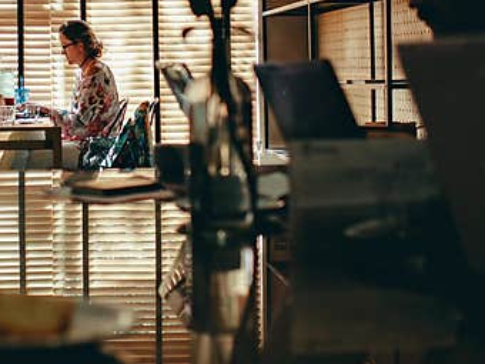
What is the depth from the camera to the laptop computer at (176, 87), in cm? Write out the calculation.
Edges: (160, 62), (189, 111)
Real size across the line of sight ≈ 12.6 cm
Size in the image = √((189 − 160)² + (111 − 62)²) = 57 px
Focal length ≈ 910 px
Depth = focal length × real size / size in the image = 910 × 12.6 / 57 = 201.2 cm
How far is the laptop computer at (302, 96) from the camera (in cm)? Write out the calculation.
Edges: (254, 67), (365, 133)
Real size across the line of sight ≈ 23.9 cm
Size in the image = √((365 − 254)² + (133 − 67)²) = 129 px
Depth = focal length × real size / size in the image = 910 × 23.9 / 129 = 168.6 cm
